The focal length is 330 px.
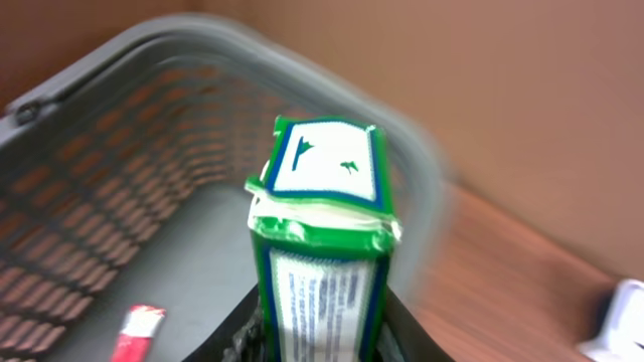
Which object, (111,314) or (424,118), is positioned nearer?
(111,314)

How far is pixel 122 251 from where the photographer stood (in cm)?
39.2

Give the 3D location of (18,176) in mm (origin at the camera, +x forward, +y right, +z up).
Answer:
(236, -222, 4)

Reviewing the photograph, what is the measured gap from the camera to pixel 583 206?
0.517m

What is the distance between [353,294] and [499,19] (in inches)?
17.66

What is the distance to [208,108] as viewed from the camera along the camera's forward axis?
0.367 m

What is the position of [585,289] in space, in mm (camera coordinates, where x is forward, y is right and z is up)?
(569, 461, -189)

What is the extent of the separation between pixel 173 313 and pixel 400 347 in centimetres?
41.8

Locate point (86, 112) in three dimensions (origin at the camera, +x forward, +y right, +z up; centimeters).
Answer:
(26.0, -19.1, 5.6)

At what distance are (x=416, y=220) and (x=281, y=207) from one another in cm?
18.9

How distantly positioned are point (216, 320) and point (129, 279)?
0.123 meters

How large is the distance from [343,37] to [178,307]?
460 millimetres

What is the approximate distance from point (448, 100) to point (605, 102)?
0.190 meters

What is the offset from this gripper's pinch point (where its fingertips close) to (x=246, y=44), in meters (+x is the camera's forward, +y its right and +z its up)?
(0.195, -0.068, 0.156)

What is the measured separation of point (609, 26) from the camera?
1.135ft

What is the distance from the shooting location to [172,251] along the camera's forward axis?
17.22 inches

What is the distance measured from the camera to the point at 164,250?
0.434 metres

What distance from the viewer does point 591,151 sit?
17.66 inches

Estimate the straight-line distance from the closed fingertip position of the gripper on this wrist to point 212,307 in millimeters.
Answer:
371

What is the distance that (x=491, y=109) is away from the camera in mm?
482

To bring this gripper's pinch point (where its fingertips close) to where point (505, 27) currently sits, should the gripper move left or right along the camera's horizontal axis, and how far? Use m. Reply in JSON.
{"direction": "right", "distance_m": 0.224}

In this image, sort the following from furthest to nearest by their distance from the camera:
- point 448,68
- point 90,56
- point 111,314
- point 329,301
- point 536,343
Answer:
point 536,343 > point 448,68 > point 111,314 > point 90,56 > point 329,301

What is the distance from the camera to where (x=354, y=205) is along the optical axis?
6.2 centimetres

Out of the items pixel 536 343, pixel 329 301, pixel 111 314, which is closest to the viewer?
pixel 329 301

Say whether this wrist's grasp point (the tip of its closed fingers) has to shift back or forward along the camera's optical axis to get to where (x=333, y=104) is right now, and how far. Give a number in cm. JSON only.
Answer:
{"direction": "forward", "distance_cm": 19.2}

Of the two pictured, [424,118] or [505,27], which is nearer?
[505,27]

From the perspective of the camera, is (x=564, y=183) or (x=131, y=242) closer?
(x=131, y=242)
